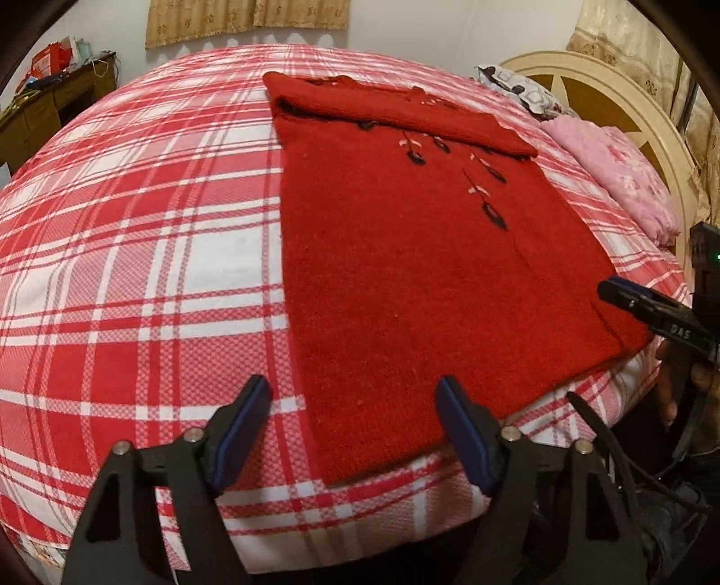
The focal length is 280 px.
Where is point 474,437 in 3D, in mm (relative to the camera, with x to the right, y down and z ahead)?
(39, 42, 75)

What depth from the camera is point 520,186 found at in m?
0.25

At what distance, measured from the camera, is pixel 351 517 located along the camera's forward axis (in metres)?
0.09

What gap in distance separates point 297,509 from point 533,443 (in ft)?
0.31

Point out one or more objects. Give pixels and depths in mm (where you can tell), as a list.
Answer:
- cream wooden headboard (598, 85)
- red knitted garment (405, 269): 146 mm
- red-and-white plaid sheet (134, 251): 128 mm
- pink flowered blanket (617, 179)

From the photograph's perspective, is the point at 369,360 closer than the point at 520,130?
Yes

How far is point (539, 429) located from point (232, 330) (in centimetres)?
18.1

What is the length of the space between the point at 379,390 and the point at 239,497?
7.7 cm

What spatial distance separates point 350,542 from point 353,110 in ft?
1.16

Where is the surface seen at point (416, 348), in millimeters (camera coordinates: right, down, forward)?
(29, 19, 124)

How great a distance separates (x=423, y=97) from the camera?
1.257 feet

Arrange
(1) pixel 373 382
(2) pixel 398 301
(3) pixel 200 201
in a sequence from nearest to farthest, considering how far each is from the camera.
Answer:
(1) pixel 373 382 → (2) pixel 398 301 → (3) pixel 200 201

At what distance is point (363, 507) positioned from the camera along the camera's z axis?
3.76 inches

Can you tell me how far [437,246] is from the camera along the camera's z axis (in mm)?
161

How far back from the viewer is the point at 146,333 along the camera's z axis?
4.32 inches

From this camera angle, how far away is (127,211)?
0.465ft

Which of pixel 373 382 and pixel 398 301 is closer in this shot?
pixel 373 382

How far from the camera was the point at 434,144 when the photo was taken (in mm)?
252
